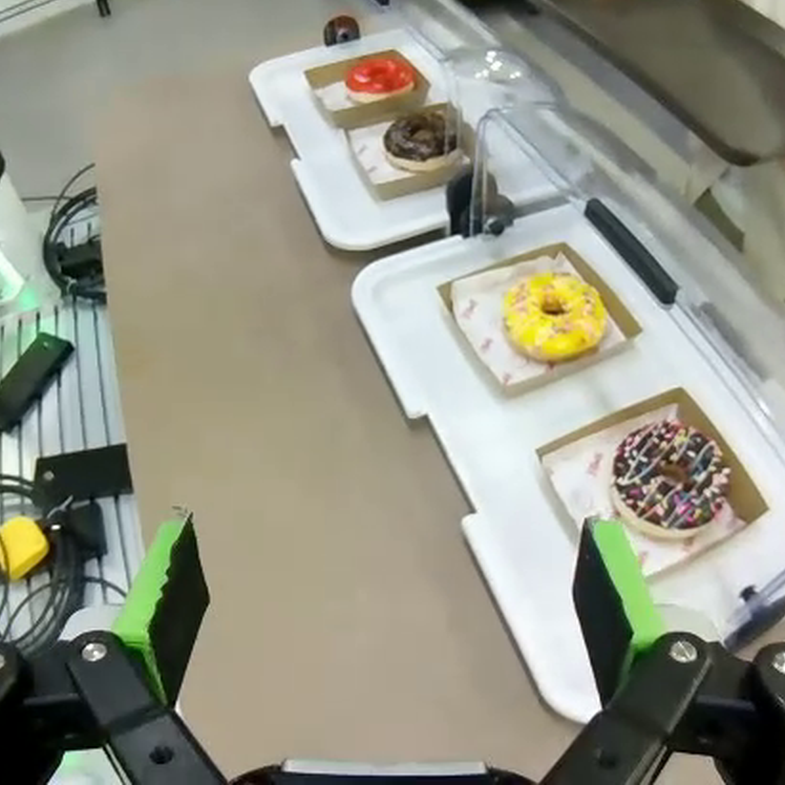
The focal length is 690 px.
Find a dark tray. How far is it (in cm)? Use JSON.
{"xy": [751, 88], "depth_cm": 56.4}
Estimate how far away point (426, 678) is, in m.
0.443
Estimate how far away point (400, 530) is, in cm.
51.9
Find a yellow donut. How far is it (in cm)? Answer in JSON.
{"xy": [552, 312], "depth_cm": 61.6}
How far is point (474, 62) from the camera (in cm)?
60.5
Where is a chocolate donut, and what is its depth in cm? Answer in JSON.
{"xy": [671, 470], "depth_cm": 48.4}
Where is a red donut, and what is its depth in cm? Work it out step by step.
Pixel: (375, 79)
Edges: (346, 86), (411, 70)
Span in the image = sqrt((411 - 346)^2 + (86 - 70)^2) = 67 px
Physical span ≈ 9.0 cm
Distance from the camera = focal length * physical span / span in the image = 690 * 9.0 / 67 = 92.7 cm
